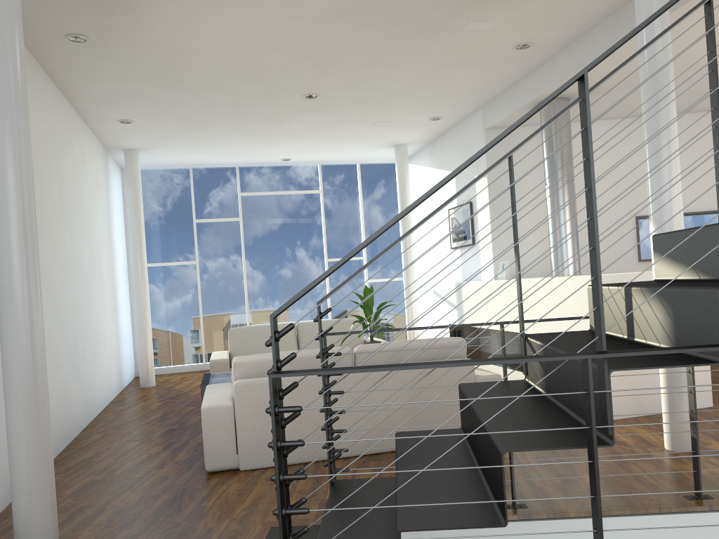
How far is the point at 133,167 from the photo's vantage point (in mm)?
6261

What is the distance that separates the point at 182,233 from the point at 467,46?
14.5 feet

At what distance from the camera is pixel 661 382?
299 cm

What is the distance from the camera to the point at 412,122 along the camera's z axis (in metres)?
5.97

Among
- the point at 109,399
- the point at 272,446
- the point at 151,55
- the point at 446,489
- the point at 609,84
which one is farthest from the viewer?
the point at 109,399

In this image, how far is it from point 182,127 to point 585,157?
4.81 m

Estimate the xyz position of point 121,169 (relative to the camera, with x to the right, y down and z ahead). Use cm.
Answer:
(-275, -134, 718)

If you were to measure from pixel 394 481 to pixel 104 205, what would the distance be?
15.3ft

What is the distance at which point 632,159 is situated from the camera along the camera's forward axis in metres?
5.53

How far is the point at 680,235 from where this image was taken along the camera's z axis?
6.71 ft

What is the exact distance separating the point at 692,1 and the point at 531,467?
2.45 meters

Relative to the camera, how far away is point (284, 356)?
3.21 m

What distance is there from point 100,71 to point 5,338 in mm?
2460

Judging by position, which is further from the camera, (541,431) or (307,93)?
(307,93)

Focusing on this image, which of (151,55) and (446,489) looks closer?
(446,489)

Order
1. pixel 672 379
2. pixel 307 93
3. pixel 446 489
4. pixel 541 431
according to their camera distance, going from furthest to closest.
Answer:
1. pixel 307 93
2. pixel 672 379
3. pixel 446 489
4. pixel 541 431

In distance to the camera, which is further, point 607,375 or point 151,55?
point 151,55

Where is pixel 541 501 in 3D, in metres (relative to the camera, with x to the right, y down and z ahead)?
(0.71, 0.84, 2.42)

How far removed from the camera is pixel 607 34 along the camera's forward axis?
379 centimetres

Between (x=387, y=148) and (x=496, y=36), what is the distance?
10.3ft

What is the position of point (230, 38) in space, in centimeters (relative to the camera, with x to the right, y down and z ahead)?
(-77, -147, 370)

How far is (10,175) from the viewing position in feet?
7.49

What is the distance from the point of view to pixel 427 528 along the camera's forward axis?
1.40 metres
